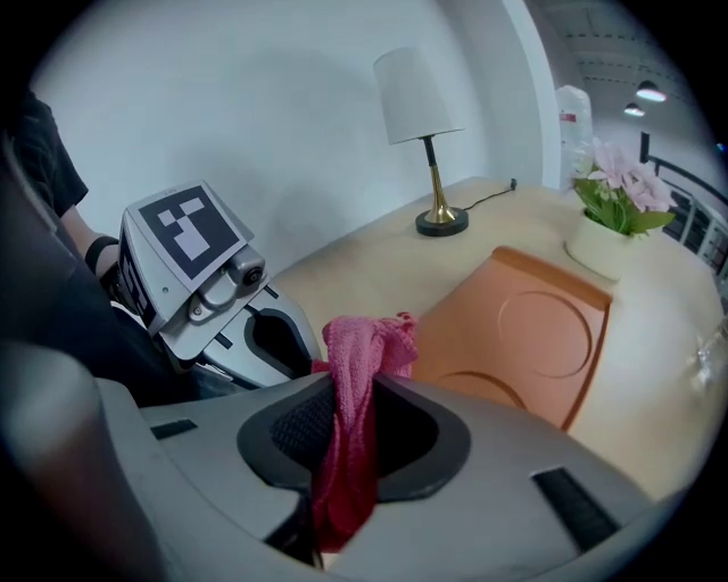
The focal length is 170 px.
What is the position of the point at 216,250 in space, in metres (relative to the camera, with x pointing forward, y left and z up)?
(0.093, 0.095, 0.025)

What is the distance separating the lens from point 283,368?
12.4 centimetres

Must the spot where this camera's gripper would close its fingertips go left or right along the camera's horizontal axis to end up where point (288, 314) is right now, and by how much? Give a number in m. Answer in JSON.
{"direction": "left", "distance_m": 0.060}

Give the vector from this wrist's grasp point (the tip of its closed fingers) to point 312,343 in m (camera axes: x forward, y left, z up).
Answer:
(0.052, 0.039, -0.001)

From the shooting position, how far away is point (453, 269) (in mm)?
270

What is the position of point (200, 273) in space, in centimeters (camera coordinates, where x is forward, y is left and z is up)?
(8.2, 9.6, 0.9)

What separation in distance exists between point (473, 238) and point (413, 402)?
361 millimetres

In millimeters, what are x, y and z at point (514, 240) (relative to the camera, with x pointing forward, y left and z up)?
(262, -305, 94)

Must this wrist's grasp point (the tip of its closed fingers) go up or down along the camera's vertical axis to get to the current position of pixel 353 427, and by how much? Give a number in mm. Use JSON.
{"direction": "down", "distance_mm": 29}

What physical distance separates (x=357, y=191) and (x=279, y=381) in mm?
555

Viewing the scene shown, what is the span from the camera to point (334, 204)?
50.3cm

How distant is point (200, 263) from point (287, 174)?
465 mm

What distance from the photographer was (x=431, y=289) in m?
0.259

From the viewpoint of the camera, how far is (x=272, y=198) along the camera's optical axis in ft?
1.405

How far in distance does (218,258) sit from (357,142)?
0.558m

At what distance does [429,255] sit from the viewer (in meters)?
0.322

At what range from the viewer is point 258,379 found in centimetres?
10.6

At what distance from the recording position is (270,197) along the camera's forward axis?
1.390 feet

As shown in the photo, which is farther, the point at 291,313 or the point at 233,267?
the point at 291,313

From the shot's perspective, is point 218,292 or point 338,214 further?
point 338,214

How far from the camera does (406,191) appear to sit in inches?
22.41

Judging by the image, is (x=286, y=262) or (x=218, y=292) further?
(x=286, y=262)

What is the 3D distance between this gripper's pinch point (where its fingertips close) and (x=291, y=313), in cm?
8.2

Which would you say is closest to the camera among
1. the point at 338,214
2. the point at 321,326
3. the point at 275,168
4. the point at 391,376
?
the point at 391,376

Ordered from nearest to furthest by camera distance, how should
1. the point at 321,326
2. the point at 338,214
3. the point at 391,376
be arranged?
the point at 391,376
the point at 321,326
the point at 338,214

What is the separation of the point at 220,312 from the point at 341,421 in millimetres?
111
